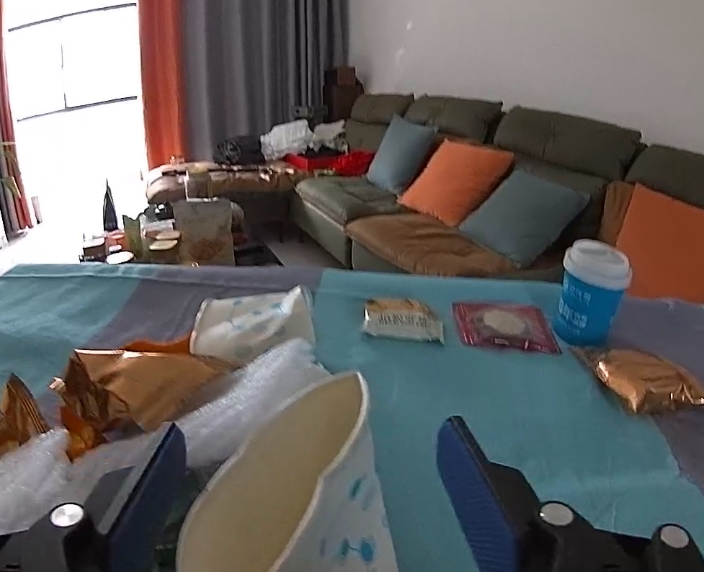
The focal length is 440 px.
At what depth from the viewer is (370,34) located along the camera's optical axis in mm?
3149

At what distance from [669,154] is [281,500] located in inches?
62.95

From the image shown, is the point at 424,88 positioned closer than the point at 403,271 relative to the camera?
No

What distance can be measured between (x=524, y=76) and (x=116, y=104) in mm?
3149

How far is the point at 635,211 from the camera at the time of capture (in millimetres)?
1150

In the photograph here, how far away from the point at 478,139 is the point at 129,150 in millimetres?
2932

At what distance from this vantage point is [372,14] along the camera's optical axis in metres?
3.062

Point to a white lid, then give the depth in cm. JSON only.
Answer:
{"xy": [599, 261], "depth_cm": 30.0}

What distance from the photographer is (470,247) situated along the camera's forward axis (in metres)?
1.574

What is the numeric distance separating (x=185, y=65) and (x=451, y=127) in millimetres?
2348

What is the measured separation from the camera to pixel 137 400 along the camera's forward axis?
163mm

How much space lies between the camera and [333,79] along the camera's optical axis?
11.085 ft

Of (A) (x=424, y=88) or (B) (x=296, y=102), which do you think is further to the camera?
(B) (x=296, y=102)

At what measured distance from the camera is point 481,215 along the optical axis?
1.663 meters

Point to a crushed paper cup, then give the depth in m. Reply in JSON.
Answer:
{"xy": [288, 511], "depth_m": 0.128}

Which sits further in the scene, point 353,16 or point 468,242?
point 353,16

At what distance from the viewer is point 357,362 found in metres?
0.292

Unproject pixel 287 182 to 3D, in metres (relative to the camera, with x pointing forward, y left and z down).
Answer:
(2.481, 0.361, -0.597)

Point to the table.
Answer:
(630, 525)

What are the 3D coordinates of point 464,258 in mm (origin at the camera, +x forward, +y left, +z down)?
(1455, -378, -95)
